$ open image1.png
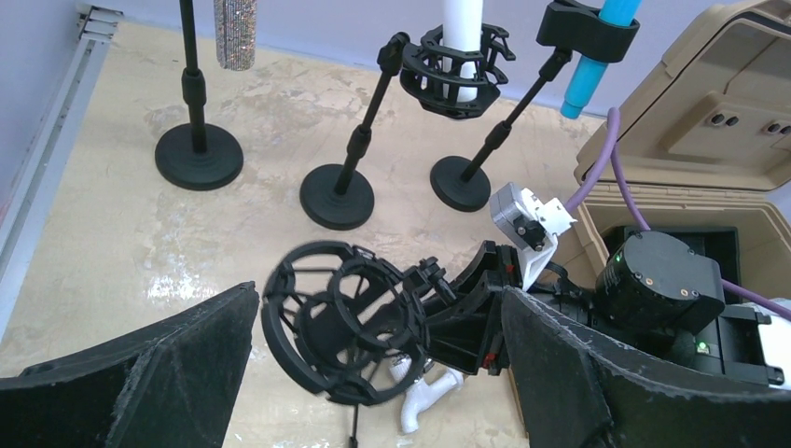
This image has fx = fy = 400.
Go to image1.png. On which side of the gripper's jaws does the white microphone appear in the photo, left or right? left
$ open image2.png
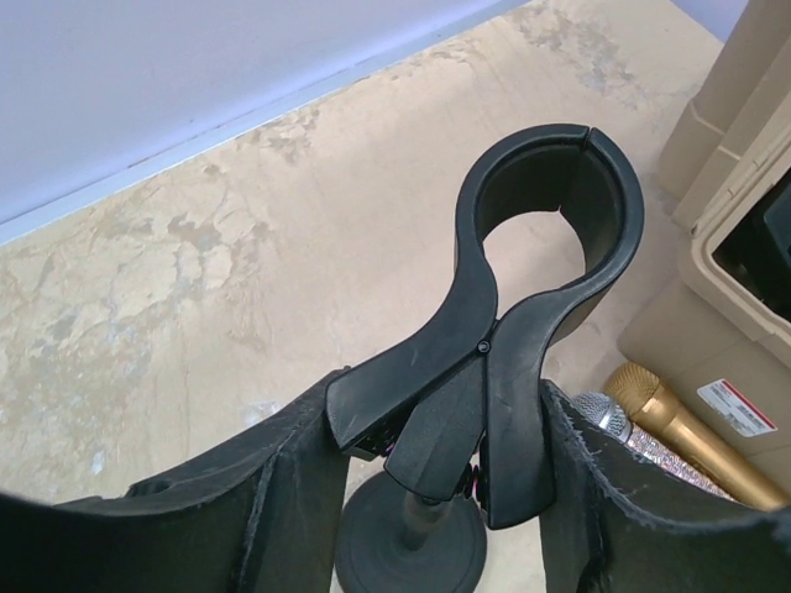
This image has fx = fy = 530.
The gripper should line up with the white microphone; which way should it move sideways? right
